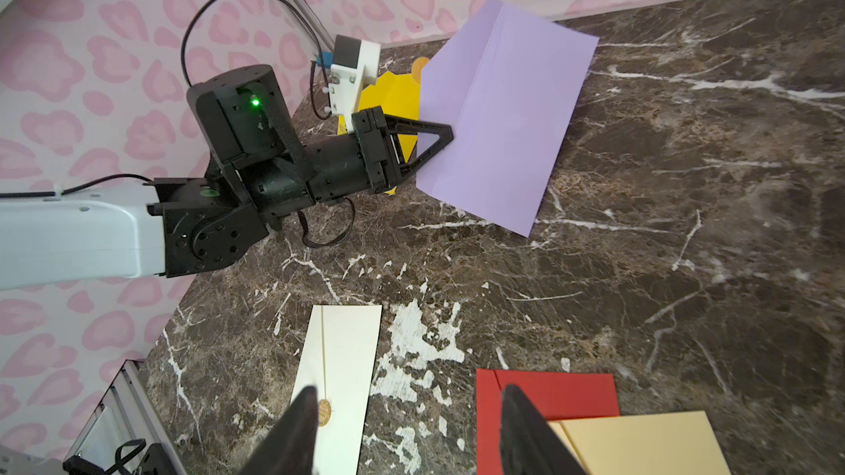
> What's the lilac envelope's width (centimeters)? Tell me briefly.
About 16.0 cm, judging by the image.
